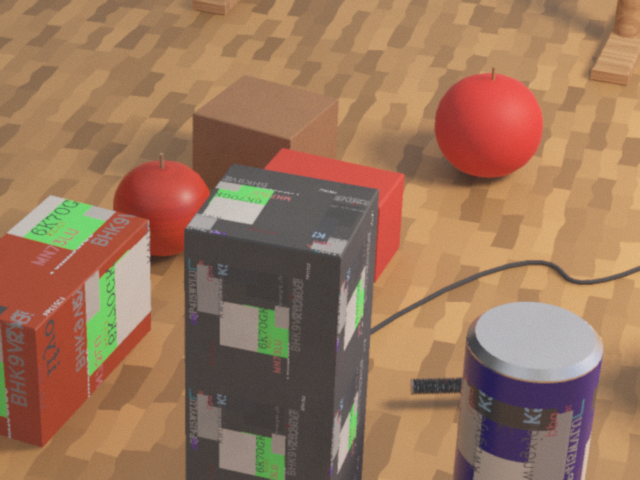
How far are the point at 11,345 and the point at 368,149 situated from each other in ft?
1.358

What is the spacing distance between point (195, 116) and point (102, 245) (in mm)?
219

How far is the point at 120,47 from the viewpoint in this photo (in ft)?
4.507

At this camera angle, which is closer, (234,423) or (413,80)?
(234,423)

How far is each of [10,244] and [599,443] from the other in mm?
349

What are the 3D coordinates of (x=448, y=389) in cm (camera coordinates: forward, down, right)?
(96.3, 8.5, 7.3)

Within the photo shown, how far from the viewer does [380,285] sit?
1.078m

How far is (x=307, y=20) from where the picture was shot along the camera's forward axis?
1434 mm

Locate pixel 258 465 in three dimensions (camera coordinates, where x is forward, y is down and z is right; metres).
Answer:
(0.782, 0.104, -0.028)

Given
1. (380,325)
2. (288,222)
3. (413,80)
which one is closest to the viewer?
(288,222)

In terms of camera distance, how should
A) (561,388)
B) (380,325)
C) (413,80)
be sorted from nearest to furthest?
(561,388) < (380,325) < (413,80)

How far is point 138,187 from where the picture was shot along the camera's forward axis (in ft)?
3.503

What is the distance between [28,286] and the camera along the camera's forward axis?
3.011 feet

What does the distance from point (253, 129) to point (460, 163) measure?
0.152 metres

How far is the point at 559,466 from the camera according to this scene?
0.820 m

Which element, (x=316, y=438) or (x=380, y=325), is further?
(x=380, y=325)

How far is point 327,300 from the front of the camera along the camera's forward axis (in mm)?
725

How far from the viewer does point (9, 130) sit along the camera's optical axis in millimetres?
1242

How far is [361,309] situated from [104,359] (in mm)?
246

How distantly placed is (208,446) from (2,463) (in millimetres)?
175

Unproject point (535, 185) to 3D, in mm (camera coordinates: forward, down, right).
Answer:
(1199, -39, 153)

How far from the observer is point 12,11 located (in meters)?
1.428
